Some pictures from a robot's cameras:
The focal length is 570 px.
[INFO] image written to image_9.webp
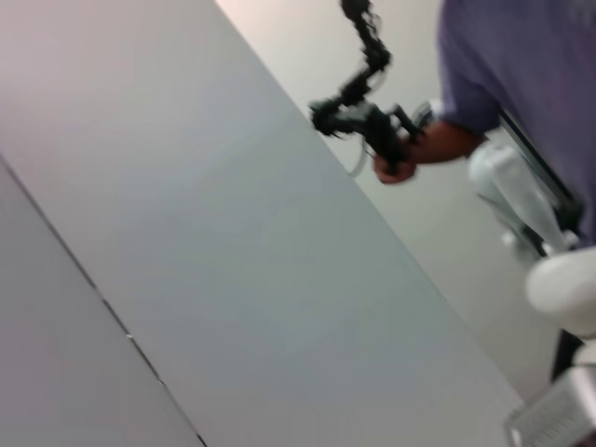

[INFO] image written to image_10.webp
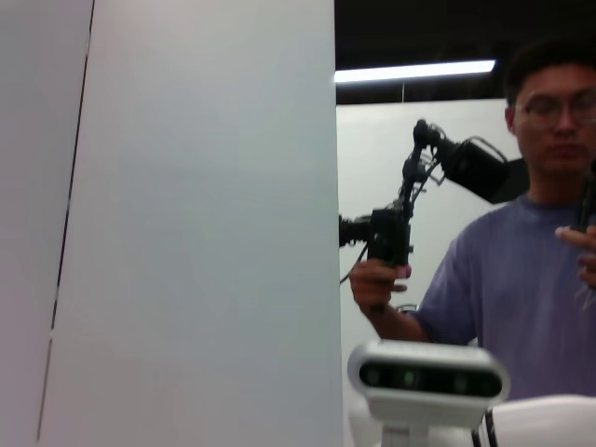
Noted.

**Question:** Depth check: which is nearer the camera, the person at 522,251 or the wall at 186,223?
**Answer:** The wall

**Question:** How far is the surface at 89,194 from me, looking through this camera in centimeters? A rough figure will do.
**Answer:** Around 84 cm

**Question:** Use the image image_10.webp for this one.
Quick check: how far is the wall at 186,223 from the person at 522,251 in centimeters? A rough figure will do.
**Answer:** Around 60 cm

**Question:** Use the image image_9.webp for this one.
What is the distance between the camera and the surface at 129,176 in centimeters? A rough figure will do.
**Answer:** Around 83 cm

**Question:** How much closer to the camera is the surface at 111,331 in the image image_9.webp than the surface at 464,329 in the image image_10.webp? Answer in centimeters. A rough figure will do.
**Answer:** 30 cm

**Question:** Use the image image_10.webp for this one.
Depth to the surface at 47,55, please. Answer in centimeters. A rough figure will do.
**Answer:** Around 77 cm

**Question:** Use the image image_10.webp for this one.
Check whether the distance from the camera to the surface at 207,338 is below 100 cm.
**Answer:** Yes

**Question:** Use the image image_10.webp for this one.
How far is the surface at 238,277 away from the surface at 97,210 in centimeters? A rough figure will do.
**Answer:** Around 23 cm

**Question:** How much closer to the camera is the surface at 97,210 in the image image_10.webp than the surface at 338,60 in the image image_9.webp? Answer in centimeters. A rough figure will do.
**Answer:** 240 cm

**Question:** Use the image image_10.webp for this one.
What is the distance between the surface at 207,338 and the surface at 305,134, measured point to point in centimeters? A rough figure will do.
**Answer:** Around 34 cm

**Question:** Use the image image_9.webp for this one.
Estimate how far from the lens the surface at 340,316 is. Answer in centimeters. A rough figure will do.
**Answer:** Around 80 cm

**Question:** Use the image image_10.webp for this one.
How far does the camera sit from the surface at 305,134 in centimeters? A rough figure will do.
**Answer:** Around 88 cm

